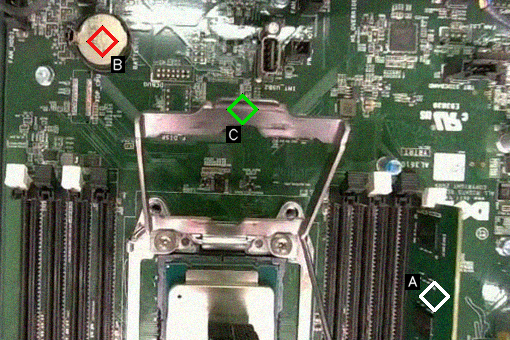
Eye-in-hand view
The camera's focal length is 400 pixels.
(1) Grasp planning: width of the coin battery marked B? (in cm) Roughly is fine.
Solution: Roughly 2 centimeters.
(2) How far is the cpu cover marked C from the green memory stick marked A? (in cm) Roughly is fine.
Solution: Roughly 10 centimeters.
